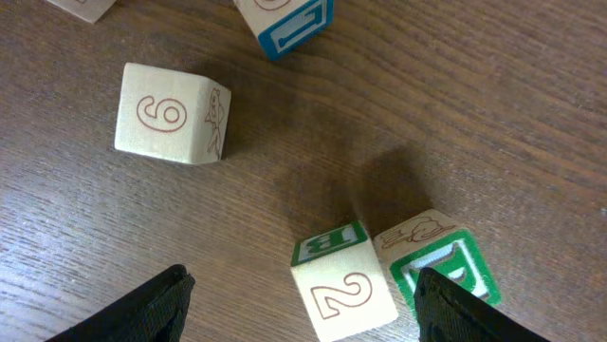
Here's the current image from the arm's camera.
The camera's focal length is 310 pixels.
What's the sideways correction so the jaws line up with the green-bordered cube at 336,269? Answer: right 0.5 in
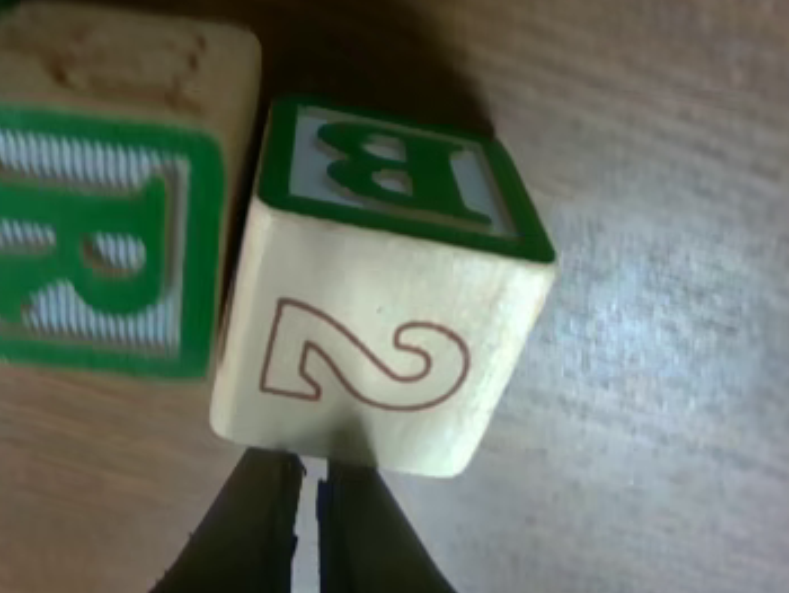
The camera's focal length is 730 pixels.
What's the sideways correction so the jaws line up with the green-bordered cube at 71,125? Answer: left 0.8 in
